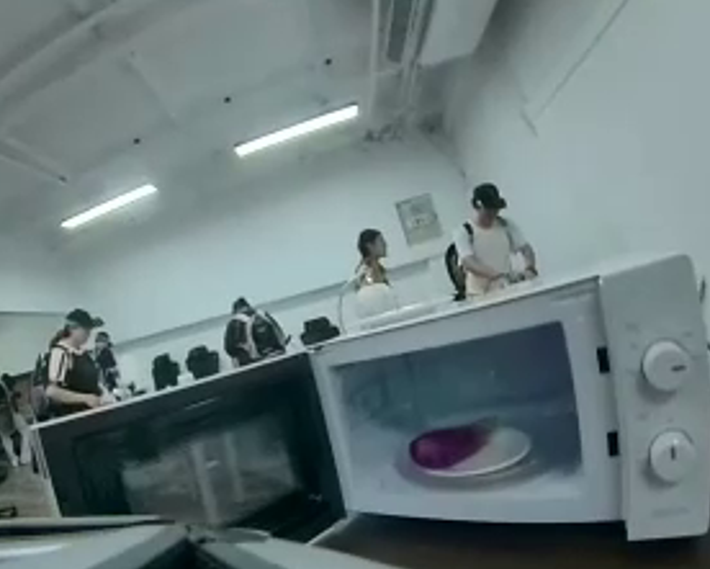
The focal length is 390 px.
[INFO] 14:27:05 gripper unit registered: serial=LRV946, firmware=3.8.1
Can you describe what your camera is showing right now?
A white microwave with a purple object on a plate inside it stands in the foreground, with several people in a white-walled room behind it.
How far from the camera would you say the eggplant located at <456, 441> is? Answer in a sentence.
The eggplant located at <456, 441> sits about 0.49 m away.
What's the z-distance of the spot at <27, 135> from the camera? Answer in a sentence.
Its depth is about 2.63 m.
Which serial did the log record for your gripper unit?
The log recorded the serial LRV946.
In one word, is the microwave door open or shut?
Open
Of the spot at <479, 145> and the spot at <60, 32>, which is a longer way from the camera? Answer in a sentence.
The farther one is the spot at <479, 145>.
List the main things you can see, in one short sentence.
I can see a microwave, a plate, a purple eggplant-like object, several people, ceiling lights and a framed sign on the wall.
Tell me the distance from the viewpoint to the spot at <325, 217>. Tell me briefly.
4.68 m.
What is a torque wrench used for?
It is used to tighten a bolt or nut to a specific torque.
